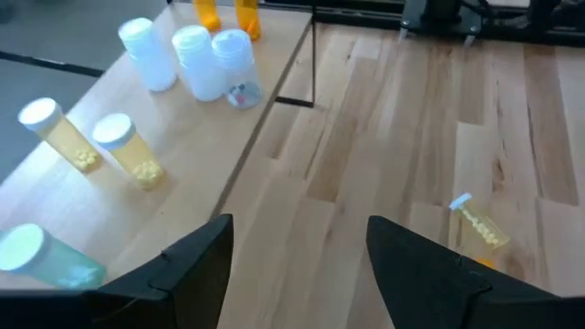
Q1. Suppose the image is cut in two down the middle and only the left piece is saved. Is the round cap located at [17, 249] in the saved piece?
[A] no [B] yes
A1. B

Q2. Suppose a depth-based mist overlay is applied to the picture. Which of the orange bottle located at [249, 23] or the white cap located at [114, 131] would be hidden more by the mist?
[A] the white cap [B] the orange bottle
A2. B

Q3. If the arm is centered on the round cap located at [17, 249] and needs to be centered on the orange bottle located at [249, 23], does it move left or right in the camera view?
[A] left [B] right
A3. B

Q4. Using a camera frame where z increases straight out from the lens, is the z value of the round cap located at [17, 249] smaller than that of the orange bottle located at [249, 23]?
[A] yes [B] no
A4. A

Q5. If a text caption were centered exactly between the white cap located at [114, 131] and the orange bottle located at [249, 23], on which side of the caption would the white cap located at [114, 131] be: left or right?
[A] right [B] left
A5. B

Q6. Suppose someone nudged the white cap located at [114, 131] closer to the gripper. In the camera's view, would it shift left or right?
[A] right [B] left
A6. A

